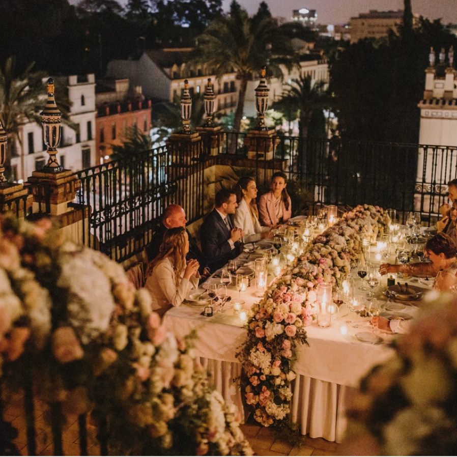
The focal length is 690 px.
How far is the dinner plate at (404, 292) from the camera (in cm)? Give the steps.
Opposite edges: (386, 290), (427, 290)
Physical size ~ 29.5 cm
Size in the image = 427 - 386 = 41 px
Depth = focal length * physical size / size in the image = 690 * 29.5 / 41 = 496.5 cm
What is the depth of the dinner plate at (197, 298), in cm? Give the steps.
Opposite edges: (185, 299), (210, 299)
Physical size ~ 18.3 cm
Size in the image = 210 - 185 = 25 px
Depth = focal length * physical size / size in the image = 690 * 18.3 / 25 = 505.1 cm
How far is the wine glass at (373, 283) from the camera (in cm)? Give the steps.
Opposite edges: (373, 270), (370, 299)
Physical size ~ 22.3 cm
Size in the image = sqrt((373 - 370)**2 + (299 - 270)**2) = 29 px
Depth = focal length * physical size / size in the image = 690 * 22.3 / 29 = 530.6 cm
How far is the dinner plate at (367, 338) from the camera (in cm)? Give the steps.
Opposite edges: (355, 335), (383, 340)
Physical size ~ 18.1 cm
Size in the image = sqrt((383 - 355)**2 + (340 - 335)**2) = 28 px
Depth = focal length * physical size / size in the image = 690 * 18.1 / 28 = 446.0 cm
